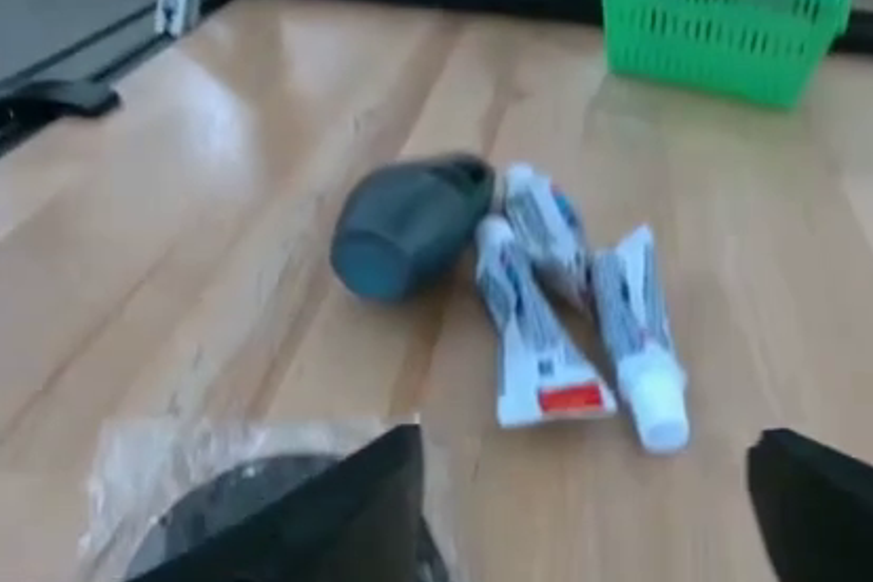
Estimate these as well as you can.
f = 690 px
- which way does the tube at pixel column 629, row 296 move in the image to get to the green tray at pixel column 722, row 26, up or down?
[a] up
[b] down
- [a]
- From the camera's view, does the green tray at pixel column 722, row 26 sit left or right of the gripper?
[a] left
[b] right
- [b]
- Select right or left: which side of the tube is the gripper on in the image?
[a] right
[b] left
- [b]
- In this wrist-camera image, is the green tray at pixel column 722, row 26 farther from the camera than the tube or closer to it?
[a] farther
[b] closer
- [a]
